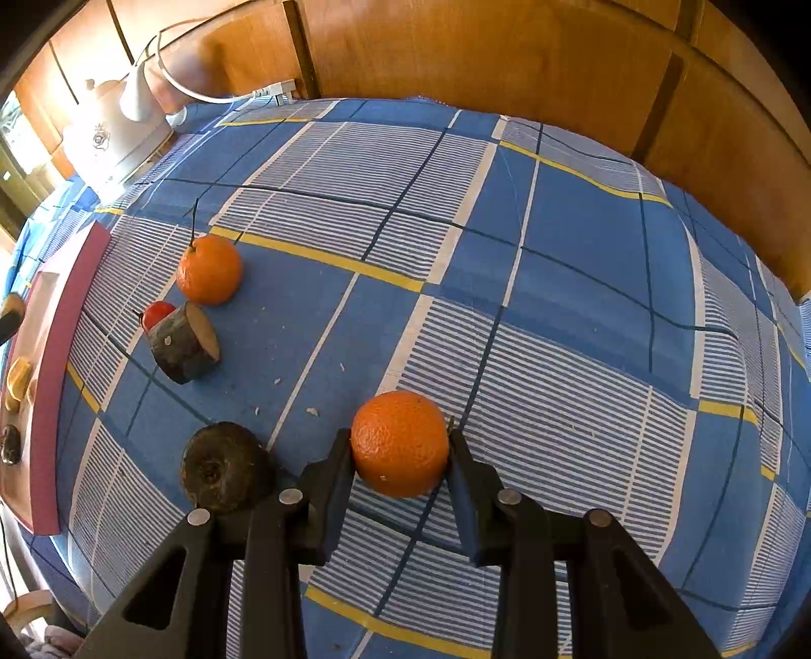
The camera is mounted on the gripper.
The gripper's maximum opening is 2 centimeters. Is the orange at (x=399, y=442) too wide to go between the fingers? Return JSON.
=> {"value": true}
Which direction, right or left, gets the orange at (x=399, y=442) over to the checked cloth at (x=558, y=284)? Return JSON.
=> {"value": "right"}
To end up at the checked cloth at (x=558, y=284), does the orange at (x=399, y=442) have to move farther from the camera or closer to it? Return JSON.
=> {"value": "farther"}
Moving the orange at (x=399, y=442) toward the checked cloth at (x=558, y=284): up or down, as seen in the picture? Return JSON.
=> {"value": "up"}
